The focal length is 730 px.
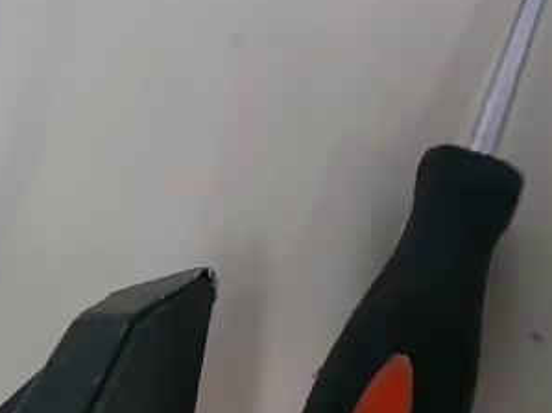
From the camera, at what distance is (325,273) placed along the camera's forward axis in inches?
4.97

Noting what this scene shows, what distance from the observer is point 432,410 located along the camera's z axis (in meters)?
0.10

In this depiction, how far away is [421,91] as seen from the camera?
140 mm

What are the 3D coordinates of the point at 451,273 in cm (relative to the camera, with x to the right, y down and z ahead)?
(2.7, 1.0, 10.9)

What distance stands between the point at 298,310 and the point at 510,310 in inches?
1.41

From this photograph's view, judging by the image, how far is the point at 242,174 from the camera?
137 millimetres

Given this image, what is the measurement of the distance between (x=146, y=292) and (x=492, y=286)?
0.197 feet

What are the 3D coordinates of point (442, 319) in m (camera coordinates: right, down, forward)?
(0.024, 0.017, 0.106)

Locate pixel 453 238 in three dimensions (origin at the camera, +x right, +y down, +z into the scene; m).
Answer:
(0.027, 0.005, 0.112)

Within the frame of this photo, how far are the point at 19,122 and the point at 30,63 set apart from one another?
0.54 inches

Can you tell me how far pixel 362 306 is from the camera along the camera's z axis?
0.372ft

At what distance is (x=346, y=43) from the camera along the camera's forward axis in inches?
5.80

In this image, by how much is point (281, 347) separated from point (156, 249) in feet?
0.10

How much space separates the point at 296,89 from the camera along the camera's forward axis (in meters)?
0.14

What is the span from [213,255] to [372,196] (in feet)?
0.10

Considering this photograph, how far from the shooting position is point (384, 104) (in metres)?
0.14

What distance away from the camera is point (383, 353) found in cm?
10.5

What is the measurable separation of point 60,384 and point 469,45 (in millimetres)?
105
